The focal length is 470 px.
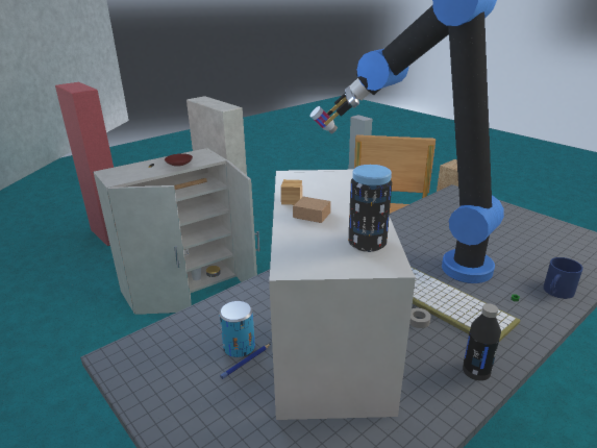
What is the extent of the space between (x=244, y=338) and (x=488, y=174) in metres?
0.74

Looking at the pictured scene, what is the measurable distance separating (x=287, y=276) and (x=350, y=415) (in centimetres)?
34.2

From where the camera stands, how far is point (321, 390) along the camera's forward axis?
890mm

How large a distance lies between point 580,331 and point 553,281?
4.823 feet

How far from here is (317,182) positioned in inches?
44.80

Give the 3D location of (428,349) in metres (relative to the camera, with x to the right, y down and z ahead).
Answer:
(0.302, 0.291, 1.095)

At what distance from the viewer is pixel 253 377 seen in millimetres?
1024

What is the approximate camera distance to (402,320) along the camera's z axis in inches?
32.16

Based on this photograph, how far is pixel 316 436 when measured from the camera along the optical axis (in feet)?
2.92

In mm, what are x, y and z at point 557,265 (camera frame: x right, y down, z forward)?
(713, 113, 1299)

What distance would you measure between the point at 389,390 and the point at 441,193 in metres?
1.15

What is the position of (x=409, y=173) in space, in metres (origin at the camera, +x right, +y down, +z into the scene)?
(0.610, -0.277, 2.598)

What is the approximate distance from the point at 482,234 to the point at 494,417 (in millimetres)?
1086

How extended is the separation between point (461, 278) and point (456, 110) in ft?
1.51

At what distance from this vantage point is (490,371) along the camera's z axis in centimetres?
100.3

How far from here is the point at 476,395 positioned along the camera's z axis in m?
0.97

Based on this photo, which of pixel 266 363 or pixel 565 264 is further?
pixel 565 264

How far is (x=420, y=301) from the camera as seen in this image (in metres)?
1.23

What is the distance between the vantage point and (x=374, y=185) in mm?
790
